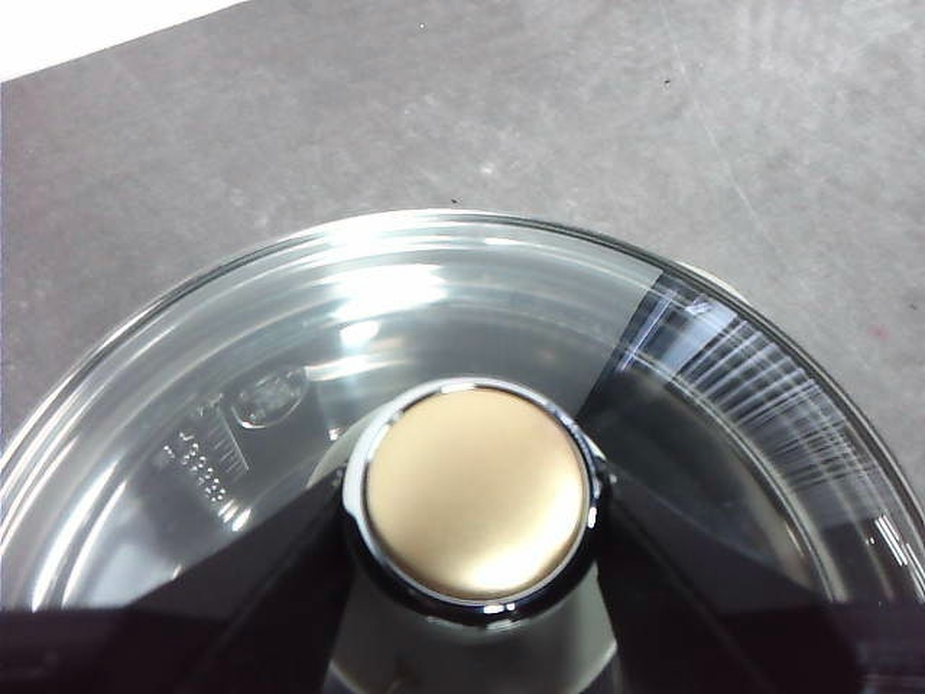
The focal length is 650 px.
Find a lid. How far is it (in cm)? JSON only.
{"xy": [217, 408], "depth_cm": 19.5}
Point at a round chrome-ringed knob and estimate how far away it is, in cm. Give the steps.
Pixel: (470, 483)
Endpoints: (347, 471), (593, 525)
Size in the image = √((593 − 347)² + (525 − 471)²) = 252 px
Real size ≈ 4.0 cm
Depth = focal length × real size ÷ size in the image = 650 × 4.0 ÷ 252 = 10.3 cm
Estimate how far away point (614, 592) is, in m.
0.117
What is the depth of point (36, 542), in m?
0.162
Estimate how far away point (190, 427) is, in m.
0.191
